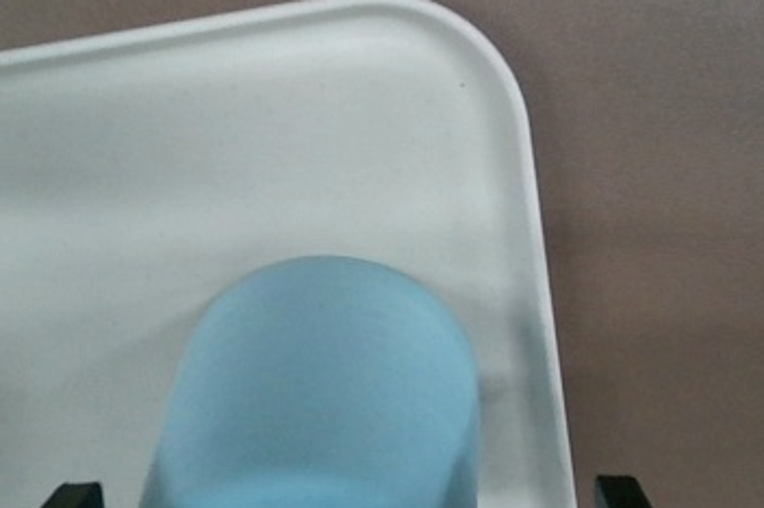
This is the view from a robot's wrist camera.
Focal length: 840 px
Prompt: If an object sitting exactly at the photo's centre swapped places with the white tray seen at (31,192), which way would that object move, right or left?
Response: left

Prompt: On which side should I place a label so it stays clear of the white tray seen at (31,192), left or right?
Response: right

